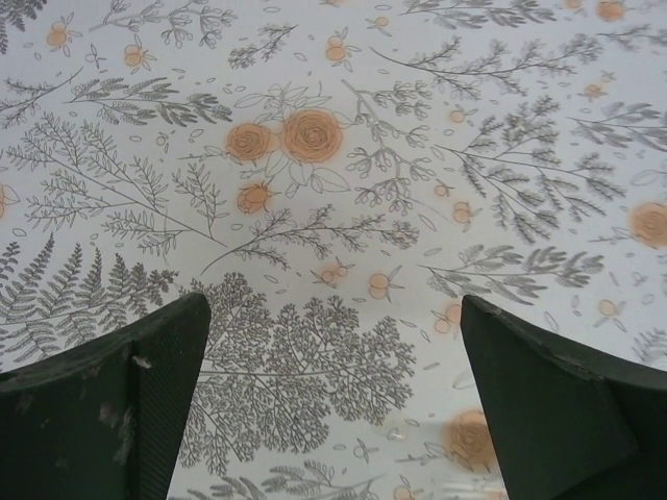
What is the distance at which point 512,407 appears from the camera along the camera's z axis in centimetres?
10.7

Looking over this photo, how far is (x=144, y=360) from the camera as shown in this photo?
0.322 ft

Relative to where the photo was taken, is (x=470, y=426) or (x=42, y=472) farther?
(x=470, y=426)

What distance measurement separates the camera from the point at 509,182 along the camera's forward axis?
0.26 m

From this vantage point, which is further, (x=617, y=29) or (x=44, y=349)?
(x=617, y=29)

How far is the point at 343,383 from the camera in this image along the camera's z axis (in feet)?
0.74

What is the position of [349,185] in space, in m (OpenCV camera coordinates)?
(0.013, -0.041, 0.257)

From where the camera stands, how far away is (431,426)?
0.726 feet

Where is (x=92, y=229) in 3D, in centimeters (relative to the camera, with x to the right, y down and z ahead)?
(-14.6, -1.3, 24.9)

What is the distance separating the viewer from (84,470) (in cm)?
7.7

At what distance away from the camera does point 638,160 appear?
0.26 m

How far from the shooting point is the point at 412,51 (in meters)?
0.28

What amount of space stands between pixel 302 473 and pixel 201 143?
0.676 ft

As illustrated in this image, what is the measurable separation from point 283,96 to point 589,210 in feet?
0.69

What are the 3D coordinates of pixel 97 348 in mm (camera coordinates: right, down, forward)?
(-52, 22, 90)

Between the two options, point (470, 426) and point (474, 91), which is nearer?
point (470, 426)

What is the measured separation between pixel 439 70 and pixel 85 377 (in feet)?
0.91

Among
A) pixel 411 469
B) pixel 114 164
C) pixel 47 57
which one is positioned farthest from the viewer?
pixel 47 57

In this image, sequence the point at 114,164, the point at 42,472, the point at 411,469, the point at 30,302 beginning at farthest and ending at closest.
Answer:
the point at 114,164 > the point at 30,302 > the point at 411,469 > the point at 42,472

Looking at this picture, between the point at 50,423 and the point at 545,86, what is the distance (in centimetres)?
31.7

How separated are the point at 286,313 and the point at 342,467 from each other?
0.289ft

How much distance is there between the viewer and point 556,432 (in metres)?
0.09

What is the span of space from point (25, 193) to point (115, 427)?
9.27 inches
